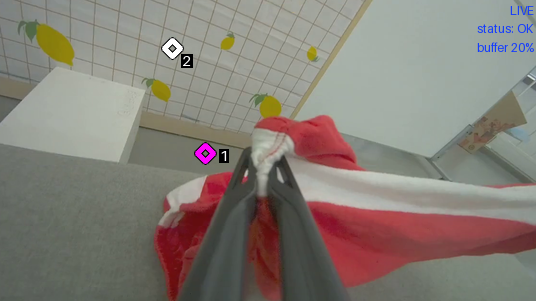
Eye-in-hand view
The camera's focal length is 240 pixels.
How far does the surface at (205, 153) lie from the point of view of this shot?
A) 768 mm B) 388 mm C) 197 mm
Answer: A
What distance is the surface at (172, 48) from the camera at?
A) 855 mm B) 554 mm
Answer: B
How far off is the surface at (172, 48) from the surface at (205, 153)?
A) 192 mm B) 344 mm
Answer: B
